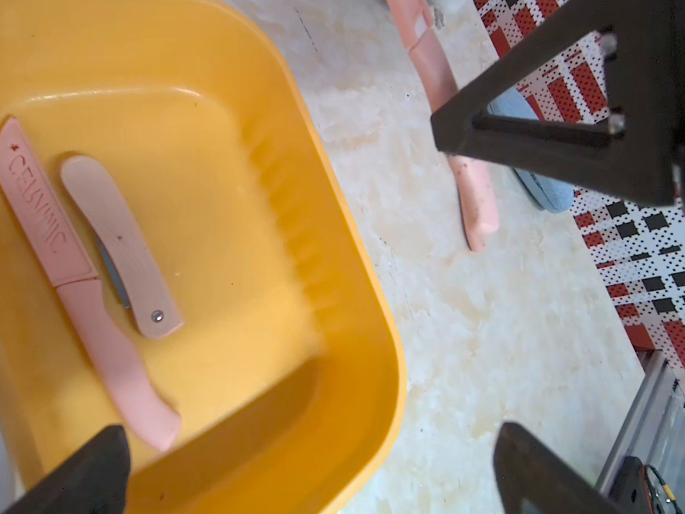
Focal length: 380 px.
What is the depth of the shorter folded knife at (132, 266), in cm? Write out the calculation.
Physical size ≈ 10.2 cm
Endpoints: (75, 156), (168, 334)
Size in the image = √((168 - 75)² + (334 - 156)²) = 201 px
Distance from the camera = focal length · physical size / size in the image = 380 · 10.2 / 201 = 19.3 cm
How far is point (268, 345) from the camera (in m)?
0.23
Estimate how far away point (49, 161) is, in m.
0.20
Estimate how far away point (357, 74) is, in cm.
35.6
